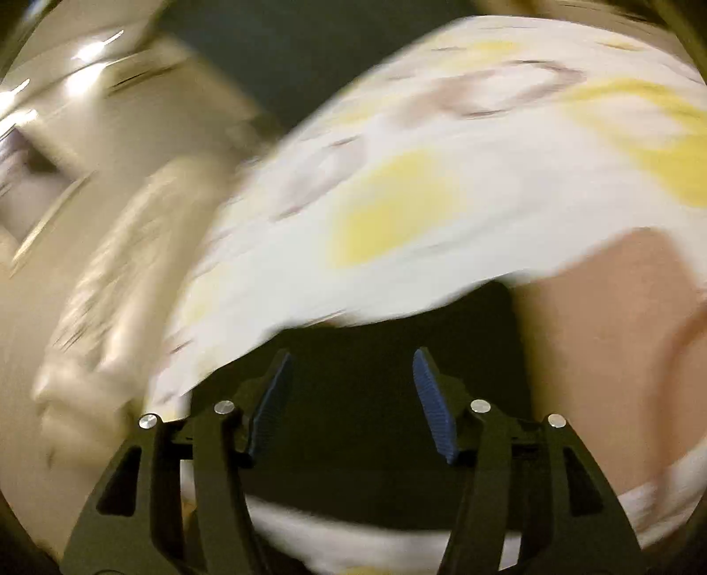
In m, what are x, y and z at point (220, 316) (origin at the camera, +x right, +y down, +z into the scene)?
(-0.348, 0.084, 0.646)

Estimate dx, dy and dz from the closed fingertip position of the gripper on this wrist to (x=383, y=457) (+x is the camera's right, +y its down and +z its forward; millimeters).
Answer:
(22, 103, 58)

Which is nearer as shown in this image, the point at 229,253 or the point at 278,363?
the point at 278,363

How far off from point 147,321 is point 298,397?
43.69 inches

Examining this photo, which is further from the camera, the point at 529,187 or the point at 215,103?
the point at 215,103

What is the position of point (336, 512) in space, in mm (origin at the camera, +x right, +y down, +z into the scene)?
(-16, 204, 179)

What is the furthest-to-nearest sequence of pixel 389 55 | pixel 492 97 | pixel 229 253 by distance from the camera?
pixel 389 55 > pixel 229 253 > pixel 492 97

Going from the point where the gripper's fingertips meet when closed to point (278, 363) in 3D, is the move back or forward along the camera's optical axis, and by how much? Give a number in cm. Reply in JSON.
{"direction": "back", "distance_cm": 2.1}

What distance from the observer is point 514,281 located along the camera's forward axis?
197mm

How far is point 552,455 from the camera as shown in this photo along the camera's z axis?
0.162ft

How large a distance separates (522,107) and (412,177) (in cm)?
21.2

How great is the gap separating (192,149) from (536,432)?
261.3 centimetres

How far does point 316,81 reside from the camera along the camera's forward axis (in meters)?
2.19

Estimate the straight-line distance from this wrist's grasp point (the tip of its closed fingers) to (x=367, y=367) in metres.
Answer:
0.12

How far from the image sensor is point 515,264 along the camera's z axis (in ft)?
0.67

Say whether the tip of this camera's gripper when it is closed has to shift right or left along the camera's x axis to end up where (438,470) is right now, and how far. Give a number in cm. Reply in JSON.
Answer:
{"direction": "right", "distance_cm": 5.8}

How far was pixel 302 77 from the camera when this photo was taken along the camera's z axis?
2.15 metres

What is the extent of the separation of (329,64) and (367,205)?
2614mm

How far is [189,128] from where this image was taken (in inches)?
74.61

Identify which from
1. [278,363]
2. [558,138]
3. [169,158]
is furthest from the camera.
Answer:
[169,158]

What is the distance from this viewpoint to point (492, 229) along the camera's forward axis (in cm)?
23.7

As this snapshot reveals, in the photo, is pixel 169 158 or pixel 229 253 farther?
pixel 169 158

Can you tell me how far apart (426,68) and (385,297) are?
0.81 m

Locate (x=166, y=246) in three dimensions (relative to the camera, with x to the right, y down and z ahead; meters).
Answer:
(-1.004, -0.202, 1.197)

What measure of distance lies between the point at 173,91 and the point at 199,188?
171.7 cm

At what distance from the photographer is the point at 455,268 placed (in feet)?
0.81

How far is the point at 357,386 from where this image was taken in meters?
0.24
